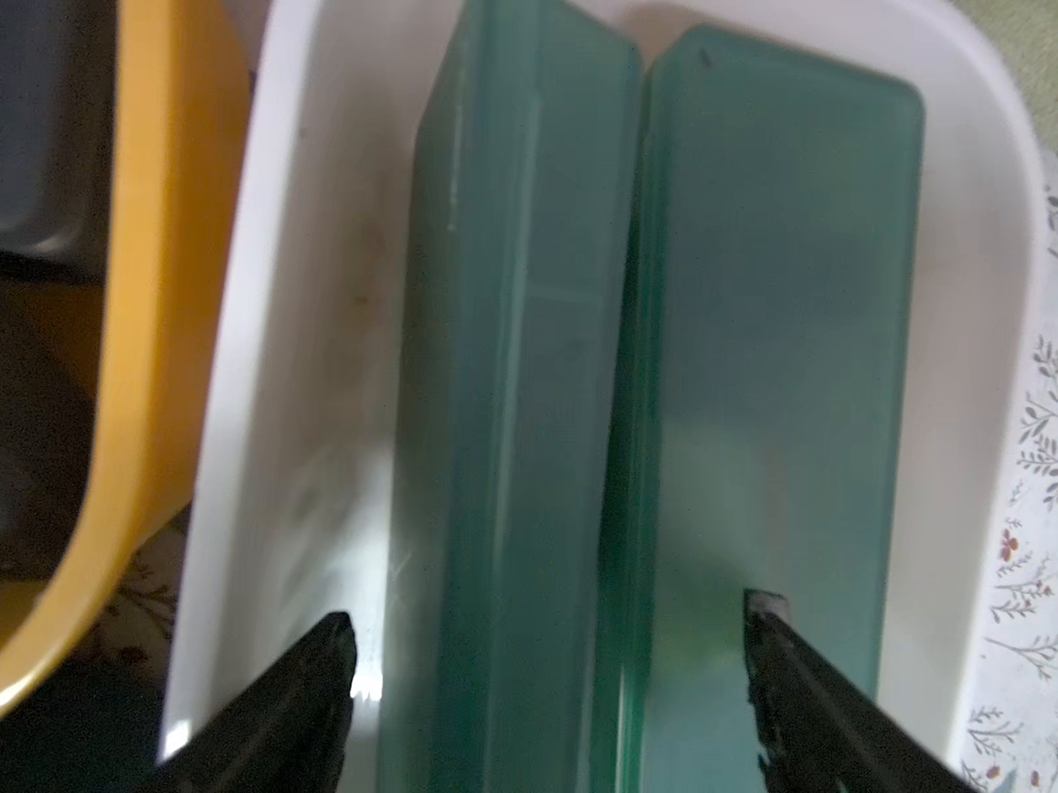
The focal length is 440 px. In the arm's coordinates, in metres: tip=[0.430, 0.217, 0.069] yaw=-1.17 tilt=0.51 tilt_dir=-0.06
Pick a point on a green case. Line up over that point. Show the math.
Green case: pixel (511, 343)
Where the gripper would land: (552, 641)
Offset right in the picture ≈ -0.013 m
Offset up in the picture ≈ 0.057 m
Picture right, in the arm's axes = (cos(yaw), sin(yaw)) = (cos(-1.17), sin(-1.17)) = (0.390, -0.921)
Picture up, in the arm's axes = (-sin(yaw), cos(yaw)) = (0.921, 0.390)
Move = offset right × picture right + offset up × picture up = -0.013 × (0.390, -0.921) + 0.057 × (0.921, 0.390) = (0.047, 0.034) m
New position = tip + move = (0.430, 0.217) + (0.047, 0.034) = (0.477, 0.251) m
Length of the move = √(0.047² + 0.034²) = 0.058 m
Lined up to begin with (within 0.02 m)? 0.058 ≥ 0.02, so no
